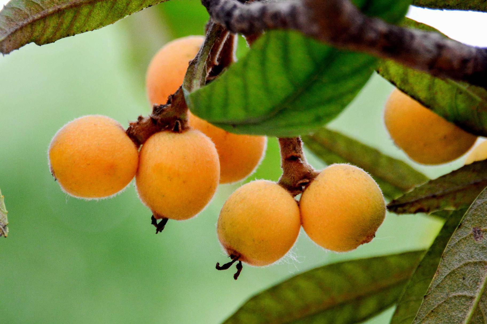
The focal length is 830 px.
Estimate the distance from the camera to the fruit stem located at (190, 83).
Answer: 0.320 metres
